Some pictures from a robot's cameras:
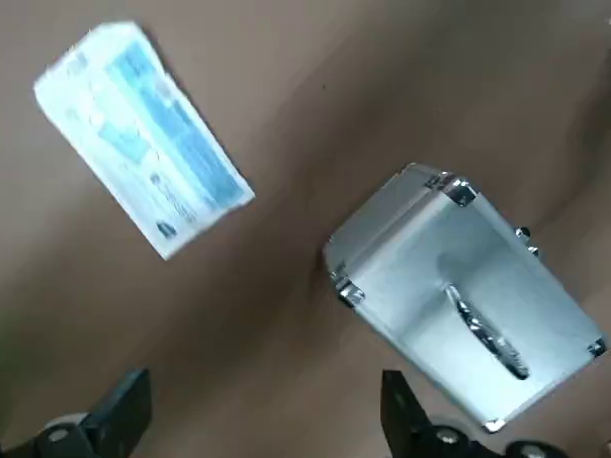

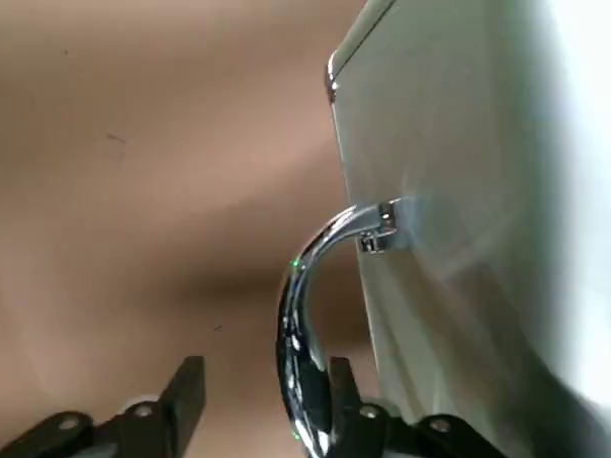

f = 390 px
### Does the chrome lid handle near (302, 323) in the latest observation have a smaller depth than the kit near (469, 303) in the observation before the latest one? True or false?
true

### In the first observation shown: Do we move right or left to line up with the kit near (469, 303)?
right

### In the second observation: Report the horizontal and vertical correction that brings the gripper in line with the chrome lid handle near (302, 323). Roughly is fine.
right 14 mm / up 20 mm

